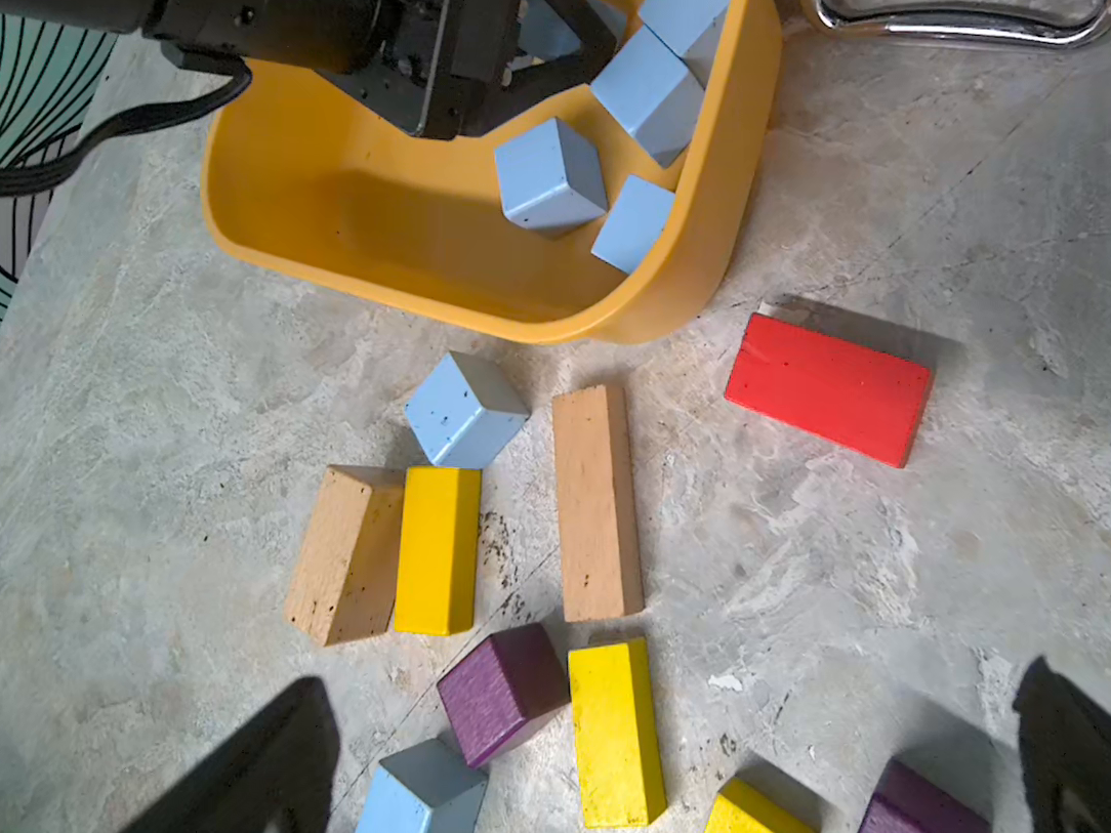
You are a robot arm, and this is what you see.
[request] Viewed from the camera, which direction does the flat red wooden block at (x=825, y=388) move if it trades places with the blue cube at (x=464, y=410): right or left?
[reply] Left.
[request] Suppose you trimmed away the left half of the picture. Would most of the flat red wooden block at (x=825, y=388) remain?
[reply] Yes.
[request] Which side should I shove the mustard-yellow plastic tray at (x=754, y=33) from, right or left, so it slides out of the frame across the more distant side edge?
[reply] Right.
